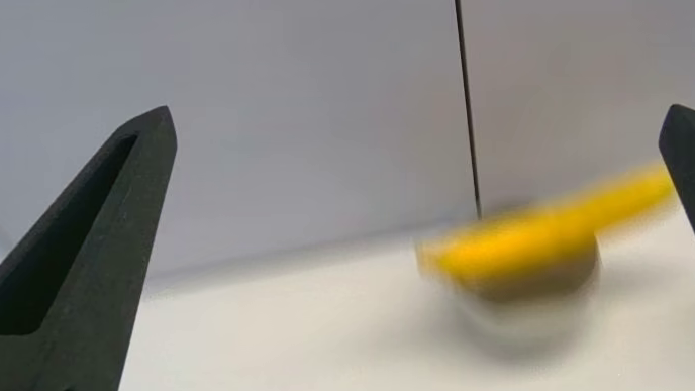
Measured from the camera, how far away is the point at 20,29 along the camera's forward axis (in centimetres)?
44.6

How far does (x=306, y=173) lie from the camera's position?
1.832 feet

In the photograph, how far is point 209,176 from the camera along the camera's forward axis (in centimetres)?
55.3

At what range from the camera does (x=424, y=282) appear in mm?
571

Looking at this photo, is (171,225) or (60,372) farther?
(171,225)

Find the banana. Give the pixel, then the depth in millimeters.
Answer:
(543, 235), 430 millimeters

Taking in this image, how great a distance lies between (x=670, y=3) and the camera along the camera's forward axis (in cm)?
46.1

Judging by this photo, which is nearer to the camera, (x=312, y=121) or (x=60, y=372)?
(x=60, y=372)

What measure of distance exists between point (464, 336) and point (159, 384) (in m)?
0.254

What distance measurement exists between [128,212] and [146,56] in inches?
15.72

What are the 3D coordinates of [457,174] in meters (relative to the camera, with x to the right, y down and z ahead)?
(0.097, -0.019, 0.575)

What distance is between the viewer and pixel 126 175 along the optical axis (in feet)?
0.331

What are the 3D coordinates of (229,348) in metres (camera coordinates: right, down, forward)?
(-0.099, 0.128, 0.566)

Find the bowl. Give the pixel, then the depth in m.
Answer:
(523, 309), 0.458 m

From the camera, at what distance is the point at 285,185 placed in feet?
1.862

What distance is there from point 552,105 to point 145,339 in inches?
15.89

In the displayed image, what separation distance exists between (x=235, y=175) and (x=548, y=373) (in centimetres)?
29.2

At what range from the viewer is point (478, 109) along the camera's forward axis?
0.521 meters

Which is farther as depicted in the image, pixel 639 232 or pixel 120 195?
pixel 639 232
